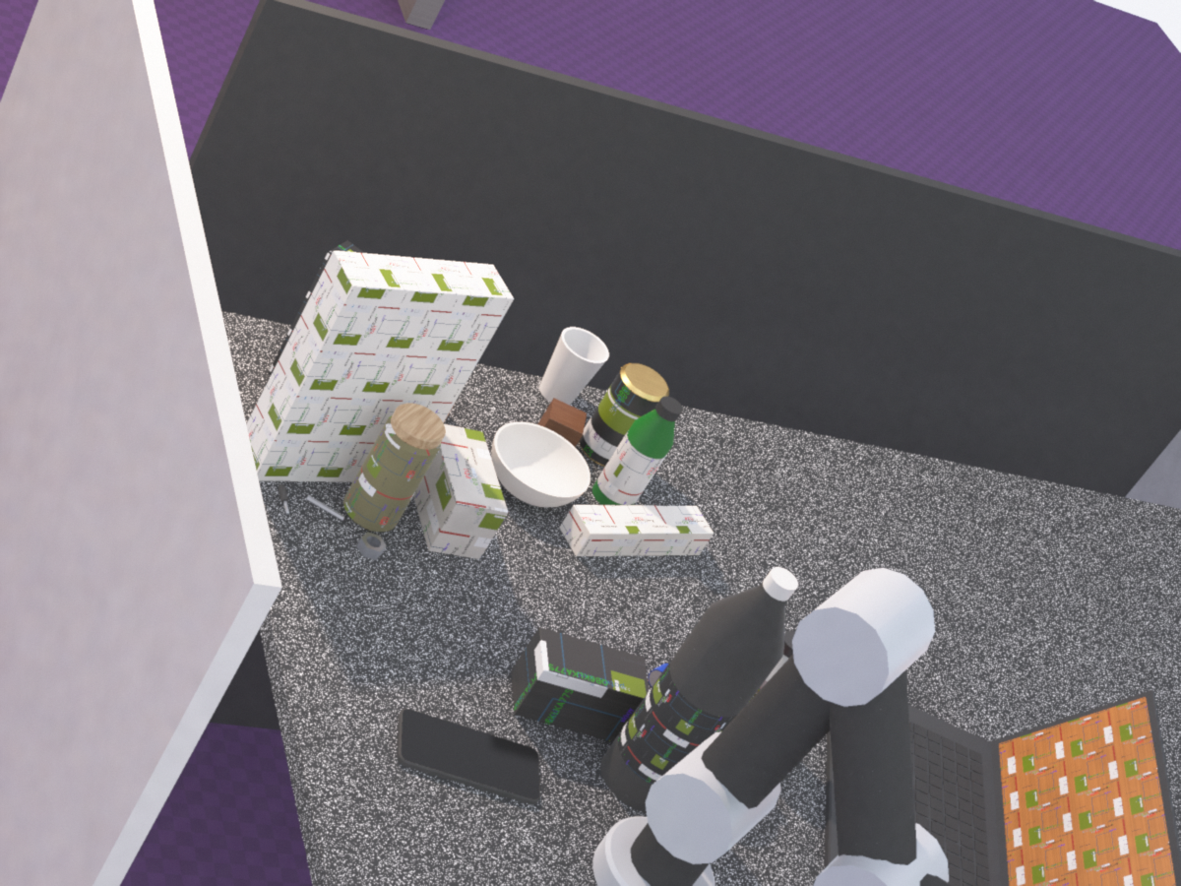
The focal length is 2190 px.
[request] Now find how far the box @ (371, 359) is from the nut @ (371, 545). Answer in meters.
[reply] 0.21
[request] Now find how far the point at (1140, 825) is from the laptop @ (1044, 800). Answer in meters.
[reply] 0.13
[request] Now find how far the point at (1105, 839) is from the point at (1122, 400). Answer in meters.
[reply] 1.16
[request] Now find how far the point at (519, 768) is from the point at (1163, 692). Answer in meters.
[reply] 1.08
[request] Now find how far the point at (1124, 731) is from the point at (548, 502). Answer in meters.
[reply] 0.71
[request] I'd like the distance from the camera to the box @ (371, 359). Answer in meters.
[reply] 2.31
